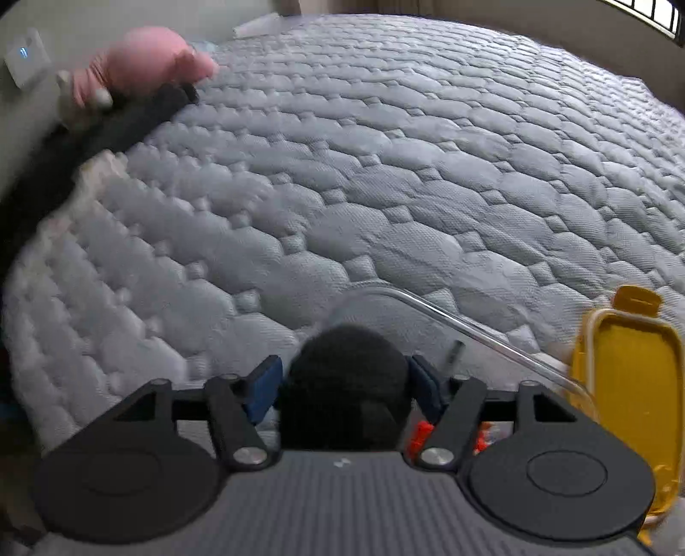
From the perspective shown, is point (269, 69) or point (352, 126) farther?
point (269, 69)

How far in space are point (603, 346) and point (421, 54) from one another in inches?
25.92

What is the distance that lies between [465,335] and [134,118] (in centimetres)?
67.4

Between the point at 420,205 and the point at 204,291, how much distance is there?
0.221 m

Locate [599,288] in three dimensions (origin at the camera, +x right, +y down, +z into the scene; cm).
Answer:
(23.9, 0.1, 22.4)

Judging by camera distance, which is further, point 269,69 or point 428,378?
point 269,69

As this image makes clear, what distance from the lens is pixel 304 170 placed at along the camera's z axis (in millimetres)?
348

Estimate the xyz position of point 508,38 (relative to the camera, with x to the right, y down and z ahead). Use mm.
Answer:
(497, -745, 631)

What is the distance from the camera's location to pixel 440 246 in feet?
0.878

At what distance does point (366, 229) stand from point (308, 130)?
20.7cm

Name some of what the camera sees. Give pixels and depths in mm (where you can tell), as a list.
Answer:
- pink plush (146, 60): 524 mm
- dark strip (141, 116): 474 mm
- lid (625, 377)

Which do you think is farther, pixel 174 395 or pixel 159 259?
pixel 159 259

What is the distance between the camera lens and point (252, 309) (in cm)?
26.1

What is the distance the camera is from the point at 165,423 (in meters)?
0.065

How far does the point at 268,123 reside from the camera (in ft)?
1.403

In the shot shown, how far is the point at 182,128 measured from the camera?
479 millimetres

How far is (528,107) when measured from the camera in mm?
392

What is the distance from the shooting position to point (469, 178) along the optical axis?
1.024 ft
